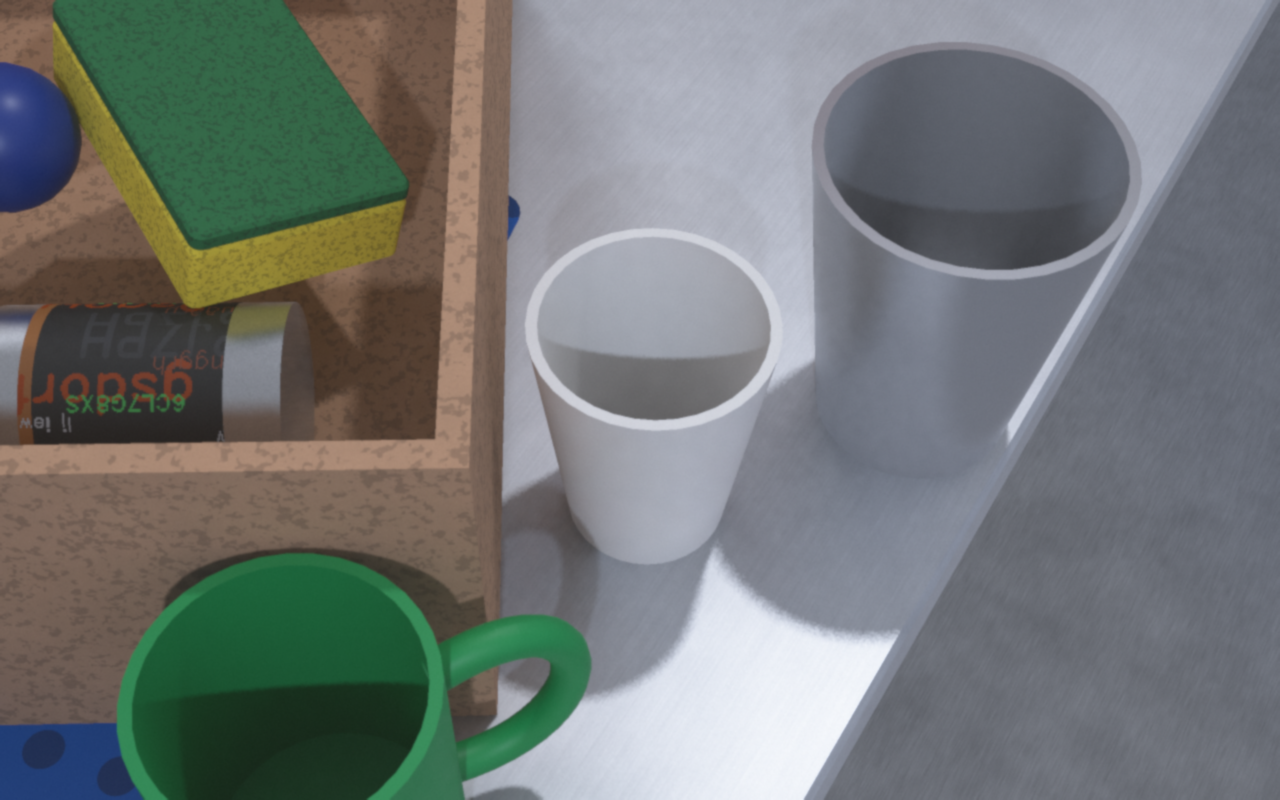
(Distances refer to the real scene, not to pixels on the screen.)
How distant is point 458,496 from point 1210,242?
1.481 metres

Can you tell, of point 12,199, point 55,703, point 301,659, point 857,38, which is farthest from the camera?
point 857,38

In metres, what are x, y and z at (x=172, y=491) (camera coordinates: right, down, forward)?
(-0.098, 0.019, 0.342)

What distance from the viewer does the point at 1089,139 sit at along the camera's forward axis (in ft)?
1.419

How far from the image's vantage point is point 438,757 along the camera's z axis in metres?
0.343

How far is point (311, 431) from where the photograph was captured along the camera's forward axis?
1.569 ft

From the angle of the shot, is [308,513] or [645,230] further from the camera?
[645,230]

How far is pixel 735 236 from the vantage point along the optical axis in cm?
53.8

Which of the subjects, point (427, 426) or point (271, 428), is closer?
point (271, 428)

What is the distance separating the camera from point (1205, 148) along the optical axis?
5.761 ft

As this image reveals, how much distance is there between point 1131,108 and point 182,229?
1.104 ft

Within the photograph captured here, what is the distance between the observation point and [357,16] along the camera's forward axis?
592mm

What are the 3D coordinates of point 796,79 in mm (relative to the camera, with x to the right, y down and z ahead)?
(56, -115, 583)

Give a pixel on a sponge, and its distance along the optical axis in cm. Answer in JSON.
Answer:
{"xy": [228, 141], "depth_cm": 44.6}

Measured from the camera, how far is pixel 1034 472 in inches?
59.23

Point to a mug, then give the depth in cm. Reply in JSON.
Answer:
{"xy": [324, 689], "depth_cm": 40.7}

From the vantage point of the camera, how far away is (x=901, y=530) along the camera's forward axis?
1.552ft

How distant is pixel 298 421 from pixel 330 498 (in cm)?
11.5

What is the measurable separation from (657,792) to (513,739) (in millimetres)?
46
